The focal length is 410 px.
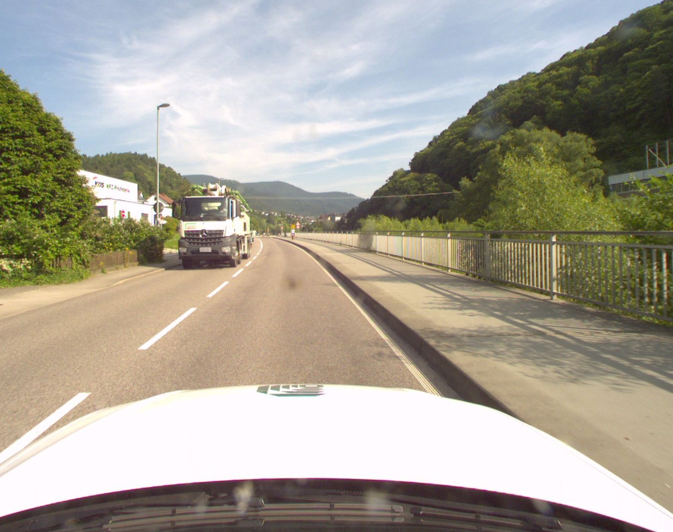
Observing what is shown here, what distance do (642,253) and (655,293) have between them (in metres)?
0.62

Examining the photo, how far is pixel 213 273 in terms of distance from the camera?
15.5 meters

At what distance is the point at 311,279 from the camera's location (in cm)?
1293

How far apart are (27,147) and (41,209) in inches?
103

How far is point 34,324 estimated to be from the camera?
22.0 feet

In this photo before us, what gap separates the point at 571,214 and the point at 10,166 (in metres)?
18.4

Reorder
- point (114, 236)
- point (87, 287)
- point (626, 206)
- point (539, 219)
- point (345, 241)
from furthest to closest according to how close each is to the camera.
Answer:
point (345, 241)
point (114, 236)
point (87, 287)
point (539, 219)
point (626, 206)

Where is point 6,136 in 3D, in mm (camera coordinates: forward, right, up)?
(14364, -13154, 5040)

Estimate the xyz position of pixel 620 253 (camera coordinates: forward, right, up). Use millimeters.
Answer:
(6369, 3948, 208)

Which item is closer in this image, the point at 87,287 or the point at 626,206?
the point at 626,206

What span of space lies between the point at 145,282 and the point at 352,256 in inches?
401

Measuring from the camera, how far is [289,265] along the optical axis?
18.6 m

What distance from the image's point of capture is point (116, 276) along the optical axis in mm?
13402

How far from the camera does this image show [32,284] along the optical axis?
11078mm

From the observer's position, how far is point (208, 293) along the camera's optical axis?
10348mm

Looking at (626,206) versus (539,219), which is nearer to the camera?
(626,206)

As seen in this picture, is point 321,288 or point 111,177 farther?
point 111,177

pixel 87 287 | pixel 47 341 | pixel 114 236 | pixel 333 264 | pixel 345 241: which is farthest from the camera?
pixel 345 241

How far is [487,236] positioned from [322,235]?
119 feet

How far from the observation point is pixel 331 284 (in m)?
11.7

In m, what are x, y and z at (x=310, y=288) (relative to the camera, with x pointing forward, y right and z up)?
(10.93, -0.76, -0.57)

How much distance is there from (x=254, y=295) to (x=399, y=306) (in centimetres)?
405

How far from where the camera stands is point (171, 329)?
639 cm
